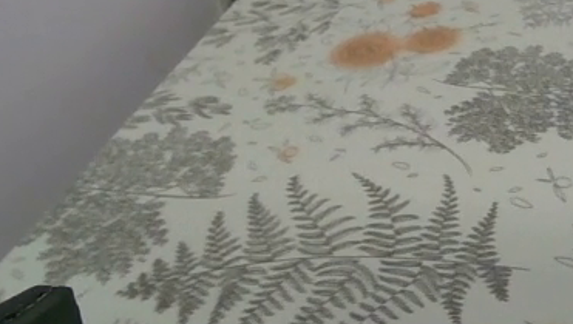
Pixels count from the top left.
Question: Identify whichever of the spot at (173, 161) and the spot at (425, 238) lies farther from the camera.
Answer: the spot at (173, 161)

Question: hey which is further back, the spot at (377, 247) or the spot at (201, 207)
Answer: the spot at (201, 207)

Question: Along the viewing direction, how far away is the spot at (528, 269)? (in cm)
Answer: ~24.1 cm

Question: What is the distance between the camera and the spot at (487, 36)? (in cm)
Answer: ~36.9 cm

